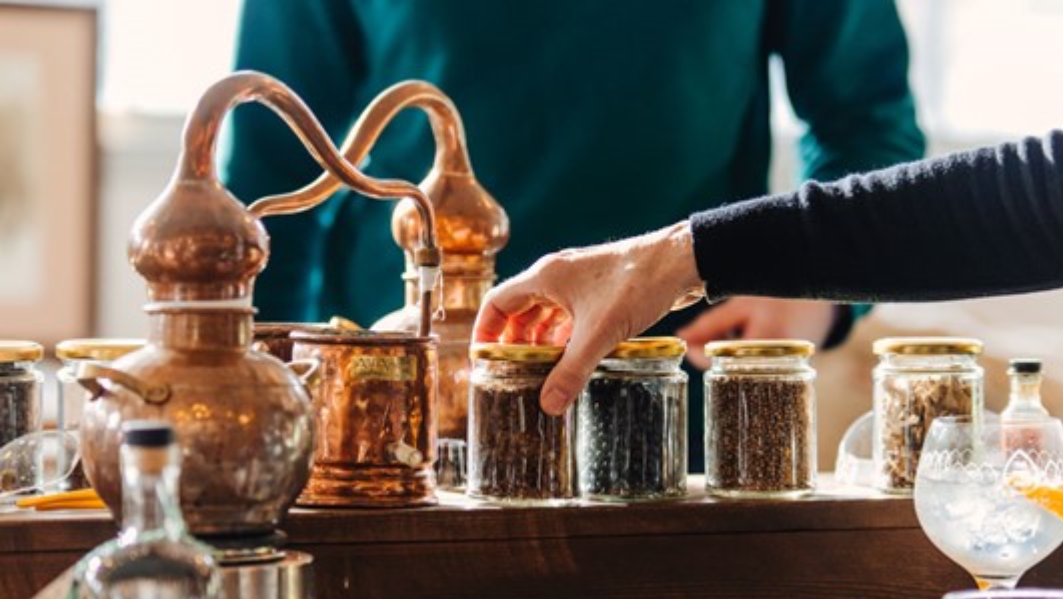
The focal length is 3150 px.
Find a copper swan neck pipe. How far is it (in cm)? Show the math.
Position in the image: (301, 127)
Opposite edges: (197, 105), (433, 211)
Apparent span = sqrt((433 - 197)^2 + (211 - 105)^2) = 259 px
Real span: about 15.3 cm
Distance = focal length * real span / apparent span = 3150 * 15.3 / 259 = 186.1 cm
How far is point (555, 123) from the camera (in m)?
2.734
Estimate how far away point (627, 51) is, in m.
2.731
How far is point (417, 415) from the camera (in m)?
1.980
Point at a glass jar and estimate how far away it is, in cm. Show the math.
Position in the image: (517, 429)
Opposite edges: (499, 343), (529, 503)
Apparent span = sqrt((529 - 499)^2 + (503 - 343)^2) = 163 px
Real span: about 10.4 cm
Distance = focal length * real span / apparent span = 3150 * 10.4 / 163 = 201.0 cm
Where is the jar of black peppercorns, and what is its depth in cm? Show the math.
Position in the image: (635, 423)
Opposite edges: (623, 499), (649, 337)
Apparent span = sqrt((649 - 623)^2 + (499 - 337)^2) = 164 px
Real span: about 10.7 cm
Distance = focal length * real span / apparent span = 3150 * 10.7 / 164 = 205.5 cm
